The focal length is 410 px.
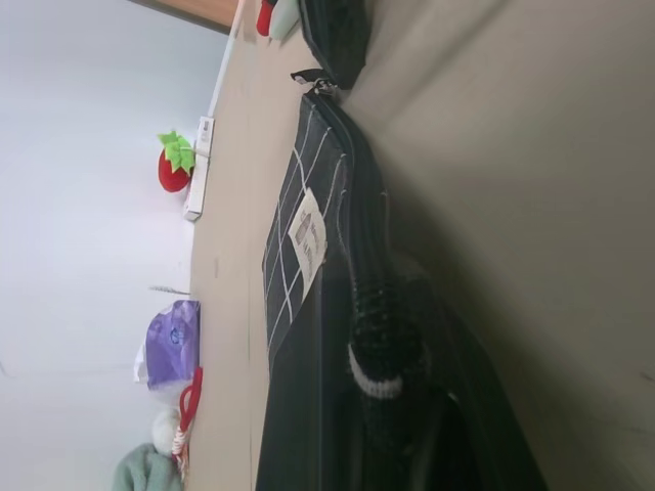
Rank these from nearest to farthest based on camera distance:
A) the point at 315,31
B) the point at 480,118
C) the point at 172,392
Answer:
the point at 480,118 → the point at 315,31 → the point at 172,392

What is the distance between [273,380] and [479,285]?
1.86 inches

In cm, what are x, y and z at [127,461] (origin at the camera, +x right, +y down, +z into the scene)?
(-30.3, 32.8, 60.2)

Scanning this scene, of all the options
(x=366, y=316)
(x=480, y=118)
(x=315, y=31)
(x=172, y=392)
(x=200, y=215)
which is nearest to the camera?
(x=366, y=316)

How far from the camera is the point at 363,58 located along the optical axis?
6.24 inches

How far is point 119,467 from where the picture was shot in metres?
0.598

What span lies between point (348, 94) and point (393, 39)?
3.2 centimetres

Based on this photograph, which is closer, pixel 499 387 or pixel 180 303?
pixel 499 387

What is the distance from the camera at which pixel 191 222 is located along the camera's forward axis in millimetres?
830

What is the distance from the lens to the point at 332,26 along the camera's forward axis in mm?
146

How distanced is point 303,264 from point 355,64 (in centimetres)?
8.3

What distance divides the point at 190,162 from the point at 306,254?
67.1cm

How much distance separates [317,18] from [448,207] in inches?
3.65

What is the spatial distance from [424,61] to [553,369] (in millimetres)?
94

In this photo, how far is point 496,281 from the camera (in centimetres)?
8.2

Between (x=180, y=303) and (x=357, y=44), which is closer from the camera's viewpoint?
(x=357, y=44)

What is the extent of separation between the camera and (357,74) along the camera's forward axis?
16.0 centimetres

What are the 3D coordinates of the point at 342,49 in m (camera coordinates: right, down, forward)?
(0.006, -0.075, 0.152)

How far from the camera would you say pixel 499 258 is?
0.270 ft

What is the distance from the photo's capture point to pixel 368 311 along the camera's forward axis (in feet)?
0.199

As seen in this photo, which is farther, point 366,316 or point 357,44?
point 357,44

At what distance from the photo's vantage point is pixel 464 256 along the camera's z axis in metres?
0.091

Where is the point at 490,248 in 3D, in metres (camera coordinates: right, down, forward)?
(0.034, 0.000, 0.084)
